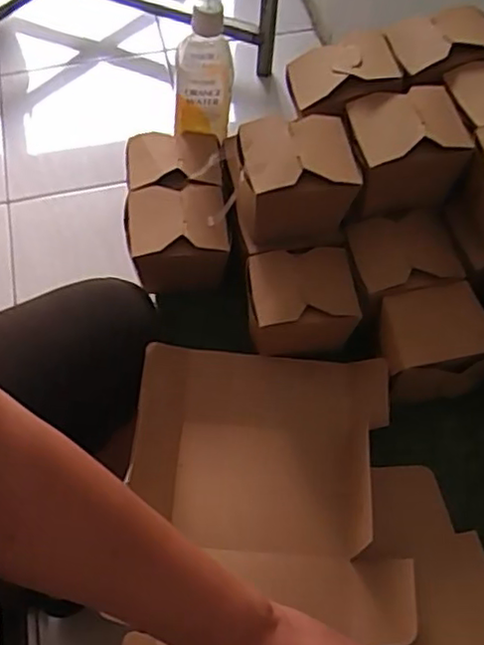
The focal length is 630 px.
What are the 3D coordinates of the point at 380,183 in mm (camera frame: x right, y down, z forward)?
(126, -126, 594)

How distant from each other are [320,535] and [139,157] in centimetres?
43.2

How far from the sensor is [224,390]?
626 mm

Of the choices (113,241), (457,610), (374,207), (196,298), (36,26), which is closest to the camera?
(457,610)

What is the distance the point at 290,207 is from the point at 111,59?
1298 millimetres

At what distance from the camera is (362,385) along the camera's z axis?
2.008ft

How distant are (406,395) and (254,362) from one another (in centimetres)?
15.4

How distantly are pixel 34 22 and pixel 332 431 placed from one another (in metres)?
1.618

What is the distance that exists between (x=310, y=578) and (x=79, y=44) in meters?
1.660

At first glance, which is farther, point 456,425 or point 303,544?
point 456,425

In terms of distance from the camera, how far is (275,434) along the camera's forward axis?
0.613 m

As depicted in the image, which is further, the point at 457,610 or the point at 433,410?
the point at 433,410

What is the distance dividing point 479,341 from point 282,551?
25.9 cm

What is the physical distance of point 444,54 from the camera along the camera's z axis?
64.1 cm

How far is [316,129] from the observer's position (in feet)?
1.923

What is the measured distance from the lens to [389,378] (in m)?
0.585

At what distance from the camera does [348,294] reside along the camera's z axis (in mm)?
587

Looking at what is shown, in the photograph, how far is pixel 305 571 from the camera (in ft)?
1.772

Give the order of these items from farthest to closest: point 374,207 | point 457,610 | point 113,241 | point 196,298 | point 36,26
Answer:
point 36,26 > point 113,241 > point 196,298 > point 374,207 > point 457,610

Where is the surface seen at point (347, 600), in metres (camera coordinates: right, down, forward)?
(0.090, 0.237, 0.522)

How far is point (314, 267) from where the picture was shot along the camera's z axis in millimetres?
615

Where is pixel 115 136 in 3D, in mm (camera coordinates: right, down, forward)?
(-386, -562, 1948)

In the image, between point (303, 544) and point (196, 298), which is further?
point (196, 298)
